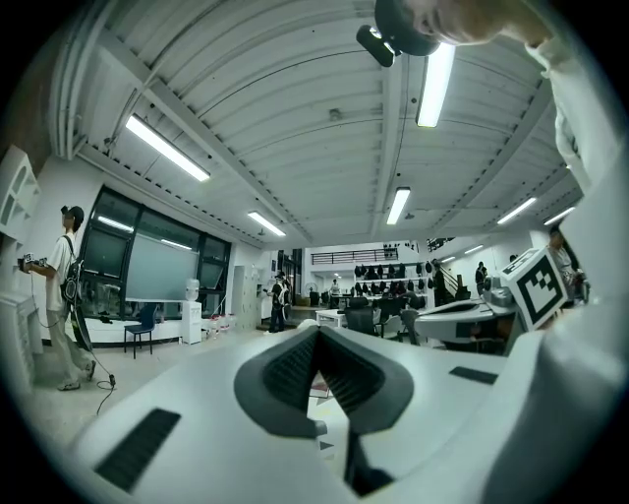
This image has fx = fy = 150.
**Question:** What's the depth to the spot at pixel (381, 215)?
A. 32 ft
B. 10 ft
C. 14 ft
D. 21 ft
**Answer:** B.

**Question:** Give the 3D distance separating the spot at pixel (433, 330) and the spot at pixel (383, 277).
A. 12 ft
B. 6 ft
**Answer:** A.

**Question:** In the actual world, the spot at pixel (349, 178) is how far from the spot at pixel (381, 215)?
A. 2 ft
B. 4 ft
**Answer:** B.

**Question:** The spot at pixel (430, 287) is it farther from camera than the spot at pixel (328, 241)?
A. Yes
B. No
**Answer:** B.

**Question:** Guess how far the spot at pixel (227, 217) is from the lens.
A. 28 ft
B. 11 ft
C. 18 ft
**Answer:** B.

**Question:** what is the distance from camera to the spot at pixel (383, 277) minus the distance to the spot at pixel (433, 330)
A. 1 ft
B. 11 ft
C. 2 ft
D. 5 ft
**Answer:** B.

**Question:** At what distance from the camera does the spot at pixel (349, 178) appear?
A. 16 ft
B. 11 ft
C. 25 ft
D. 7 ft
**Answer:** D.

